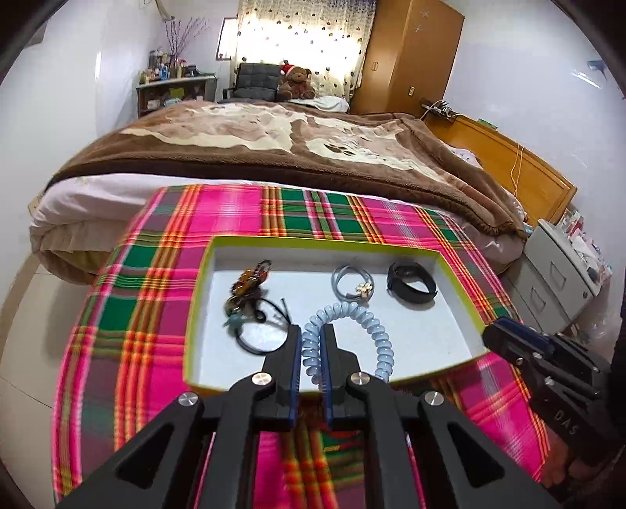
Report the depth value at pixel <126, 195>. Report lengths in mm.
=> Measured from the camera, pixel <126, 195> is 378 millimetres away.
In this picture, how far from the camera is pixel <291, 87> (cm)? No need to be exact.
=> Pixel <291, 87> appears at a camera distance of 186 centimetres.
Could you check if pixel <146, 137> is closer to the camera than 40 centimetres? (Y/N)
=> N
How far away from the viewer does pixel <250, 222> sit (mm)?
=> From where the picture was taken, pixel <250, 222> is about 304 millimetres away.
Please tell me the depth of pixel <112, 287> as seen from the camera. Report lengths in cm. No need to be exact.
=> In camera coordinates, pixel <112, 287> has a depth of 19 centimetres.
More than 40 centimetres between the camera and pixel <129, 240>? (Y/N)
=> N
